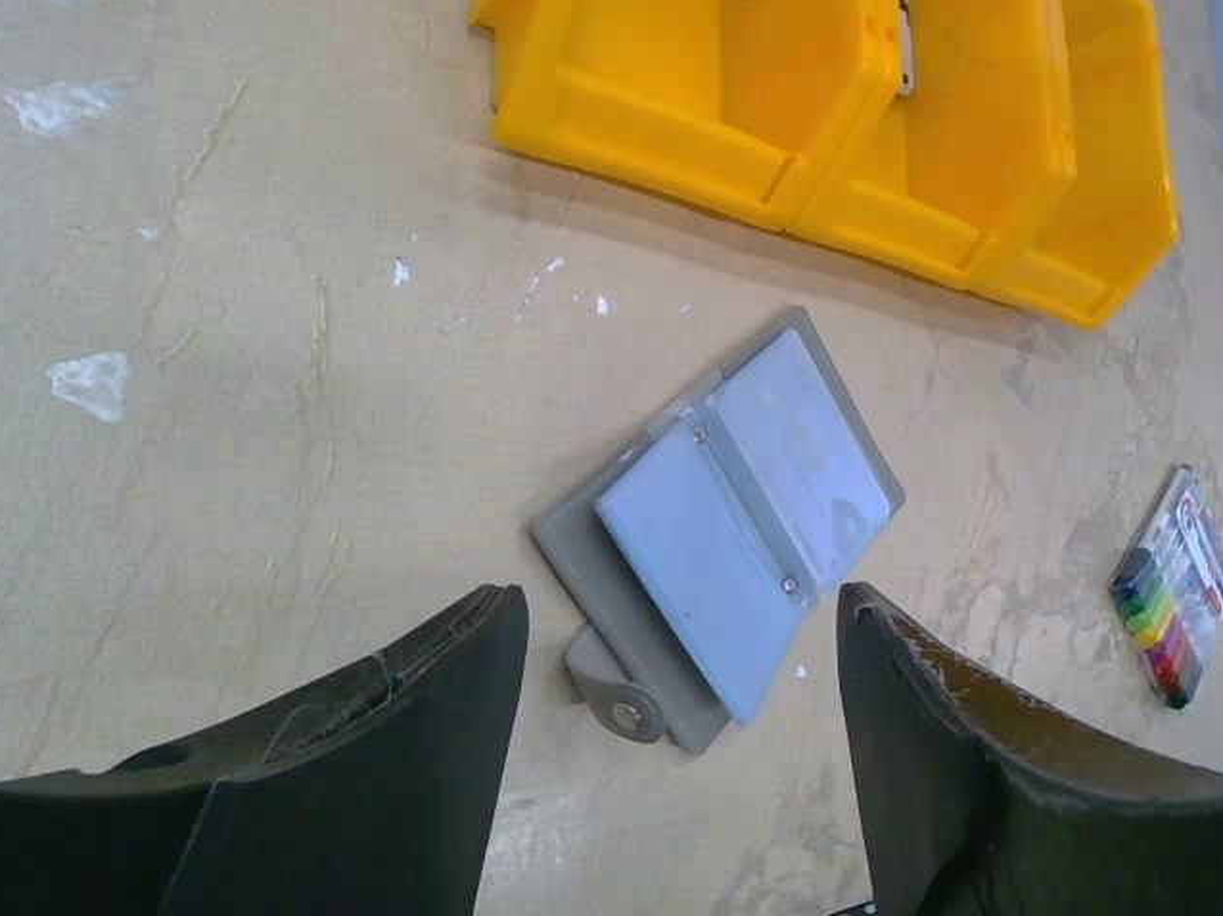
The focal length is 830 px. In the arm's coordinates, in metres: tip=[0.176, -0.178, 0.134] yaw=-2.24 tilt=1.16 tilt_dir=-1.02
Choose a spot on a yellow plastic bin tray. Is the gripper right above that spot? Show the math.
Yellow plastic bin tray: at (645, 110)
Spot straight below the gripper: (432, 615)
Error right in the image ≈ 0.039 m
Error up in the image ≈ 0.158 m
Image right, in the arm's axes = (cos(yaw), sin(yaw)) = (cos(-2.24), sin(-2.24)) = (-0.620, -0.784)
Image up, in the arm's axes = (-sin(yaw), cos(yaw)) = (0.784, -0.620)
Move = error right × image right + error up × image up = 0.039 × (-0.620, -0.784) + 0.158 × (0.784, -0.620) = (0.100, -0.129) m
New position = tip + move = (0.176, -0.178) + (0.100, -0.129) = (0.276, -0.307) m
Distance to move = √(0.100² + (-0.129)²) = 0.163 m
Lined up (within 0.02 m)? 0.163 ≥ 0.02, so no
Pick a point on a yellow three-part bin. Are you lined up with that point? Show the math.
Yellow three-part bin: at (976, 177)
Spot straight below the gripper: (432, 615)
Error right in the image ≈ 0.218 m
Error up in the image ≈ 0.200 m
Image right, in the arm's axes = (cos(yaw), sin(yaw)) = (cos(-2.24), sin(-2.24)) = (-0.620, -0.784)
Image up, in the arm's axes = (-sin(yaw), cos(yaw)) = (0.784, -0.620)
Move = error right × image right + error up × image up = 0.218 × (-0.620, -0.784) + 0.200 × (0.784, -0.620) = (0.022, -0.295) m
New position = tip + move = (0.176, -0.178) + (0.022, -0.295) = (0.198, -0.473) m
Distance to move = √(0.022² + (-0.295)²) = 0.296 m
Lined up (within 0.02 m)? 0.296 ≥ 0.02, so no
